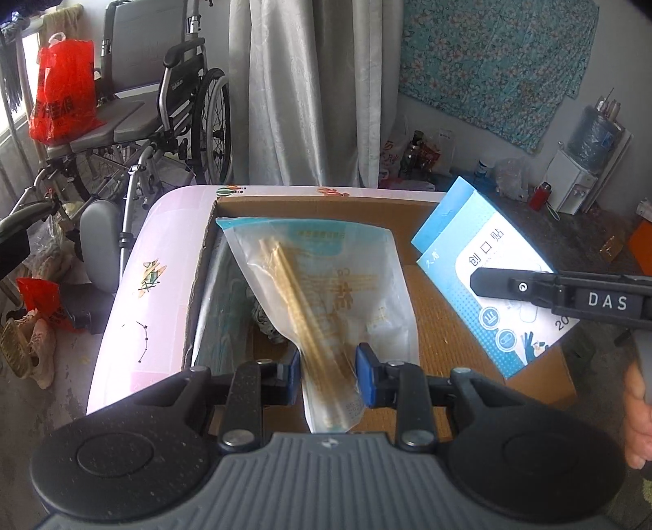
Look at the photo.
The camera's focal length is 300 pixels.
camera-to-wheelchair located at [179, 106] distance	76 cm.
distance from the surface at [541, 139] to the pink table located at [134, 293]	214 cm.
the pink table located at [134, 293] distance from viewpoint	38 cm.
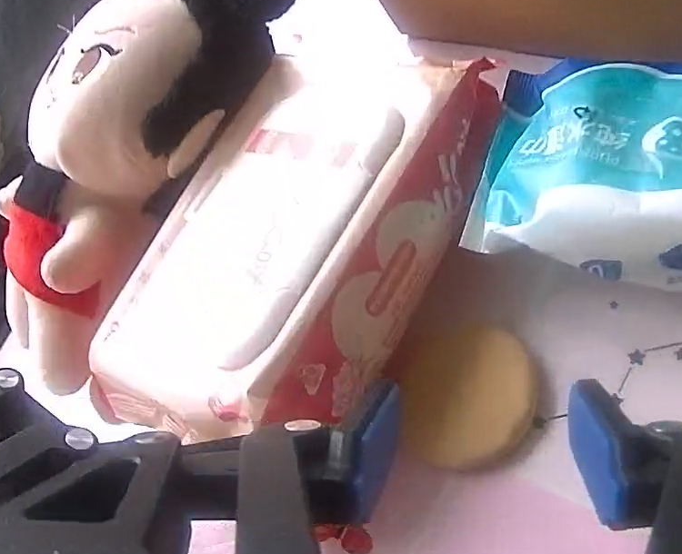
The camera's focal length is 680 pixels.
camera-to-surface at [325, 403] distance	24 cm.
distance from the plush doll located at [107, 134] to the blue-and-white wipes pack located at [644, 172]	23 cm.
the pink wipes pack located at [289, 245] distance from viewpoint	25 cm.
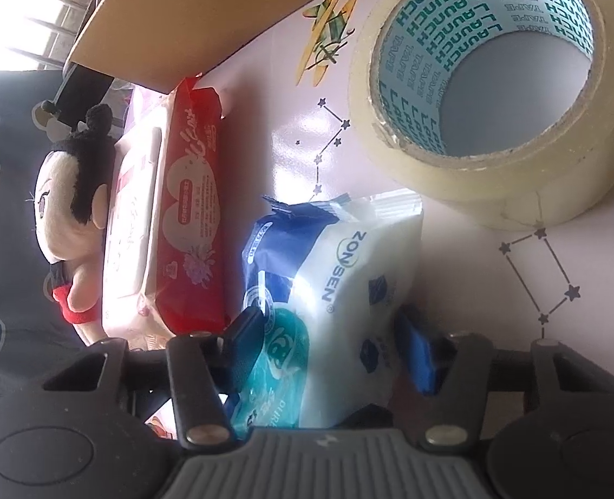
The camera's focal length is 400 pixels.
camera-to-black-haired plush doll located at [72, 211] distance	30 cm.
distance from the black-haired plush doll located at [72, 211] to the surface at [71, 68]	76 cm.
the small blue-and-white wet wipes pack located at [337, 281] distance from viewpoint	12 cm.
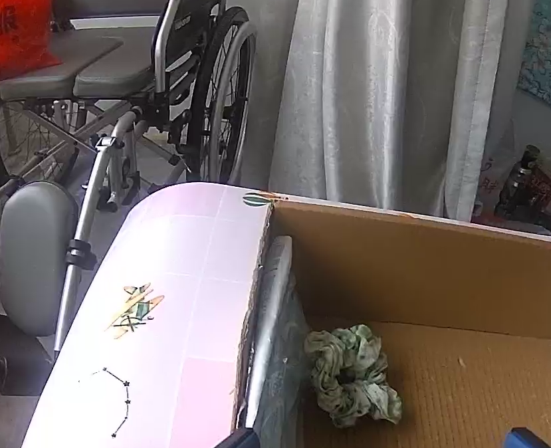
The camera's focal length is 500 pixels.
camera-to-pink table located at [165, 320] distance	45 cm.
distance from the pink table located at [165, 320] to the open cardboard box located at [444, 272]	26 cm.
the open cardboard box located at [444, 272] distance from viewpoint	42 cm.
